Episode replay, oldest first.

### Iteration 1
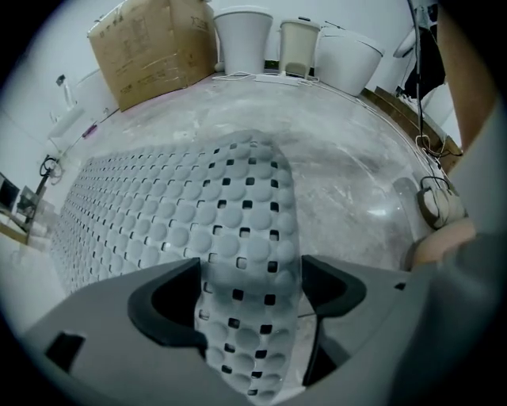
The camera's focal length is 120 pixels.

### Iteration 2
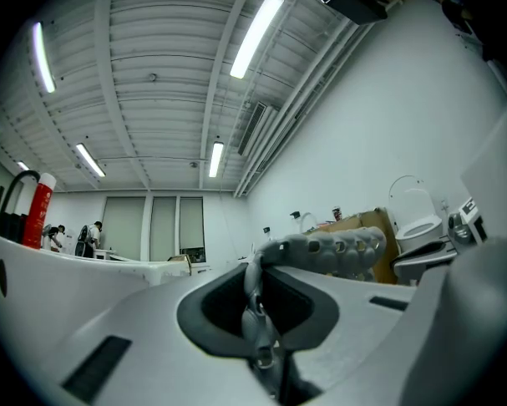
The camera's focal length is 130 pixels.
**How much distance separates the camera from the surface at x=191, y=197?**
417.7 cm

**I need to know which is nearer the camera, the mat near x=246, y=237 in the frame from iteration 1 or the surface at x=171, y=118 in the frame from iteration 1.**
The mat near x=246, y=237 in the frame from iteration 1

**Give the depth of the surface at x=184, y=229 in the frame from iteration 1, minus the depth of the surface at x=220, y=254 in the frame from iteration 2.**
-362.0 cm

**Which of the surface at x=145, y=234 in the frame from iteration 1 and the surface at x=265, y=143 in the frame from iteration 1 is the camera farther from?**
The surface at x=265, y=143 in the frame from iteration 1

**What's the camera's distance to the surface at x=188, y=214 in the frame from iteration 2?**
392.5 cm

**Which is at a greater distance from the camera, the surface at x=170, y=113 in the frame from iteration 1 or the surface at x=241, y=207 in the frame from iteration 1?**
The surface at x=170, y=113 in the frame from iteration 1

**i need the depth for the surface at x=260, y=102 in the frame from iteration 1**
28.5 cm

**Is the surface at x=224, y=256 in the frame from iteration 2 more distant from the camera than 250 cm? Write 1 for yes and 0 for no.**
1

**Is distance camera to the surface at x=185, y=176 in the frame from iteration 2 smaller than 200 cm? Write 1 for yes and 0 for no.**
0

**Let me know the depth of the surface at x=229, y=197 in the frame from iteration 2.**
473.9 cm

